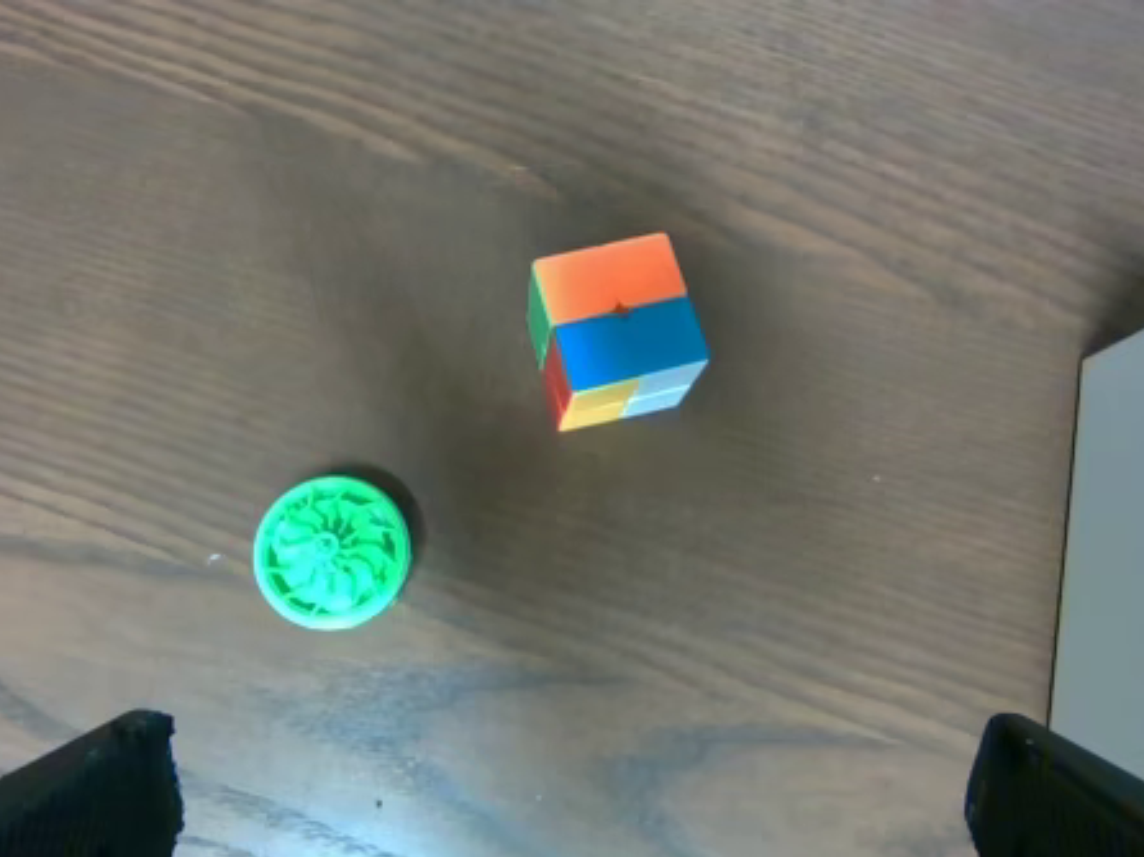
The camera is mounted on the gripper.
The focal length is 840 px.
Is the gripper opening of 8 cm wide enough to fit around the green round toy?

Yes

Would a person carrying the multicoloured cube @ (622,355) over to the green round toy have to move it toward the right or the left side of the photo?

left

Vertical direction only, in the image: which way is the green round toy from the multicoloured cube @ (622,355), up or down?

down

